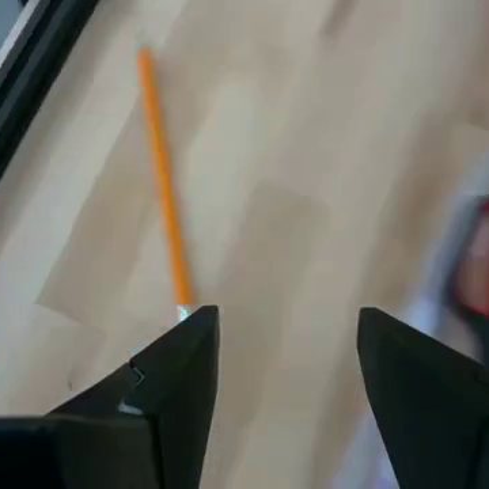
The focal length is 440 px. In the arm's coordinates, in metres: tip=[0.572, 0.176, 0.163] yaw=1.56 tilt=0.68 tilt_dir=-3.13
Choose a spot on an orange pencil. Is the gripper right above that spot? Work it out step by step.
Orange pencil: pixel (163, 190)
Spot straight below the gripper: (274, 365)
Error right in the image: about -0.062 m
Error up in the image: about 0.096 m
Image right, in the arm's axes = (cos(yaw), sin(yaw)) = (cos(1.56), sin(1.56)) = (0.011, 1.000)
Image up, in the arm's axes = (-sin(yaw), cos(yaw)) = (-1.000, 0.011)
Move = error right * image right + error up * image up = -0.062 * (0.011, 1.000) + 0.096 * (-1.000, 0.011) = (-0.097, -0.061) m
New position = tip + move = (0.572, 0.176) + (-0.097, -0.061) = (0.475, 0.115) m
Distance to move = sqrt((-0.097)^2 + (-0.061)^2) = 0.115 m
Lined up (within 0.02 m)? 0.115 >= 0.02, so no
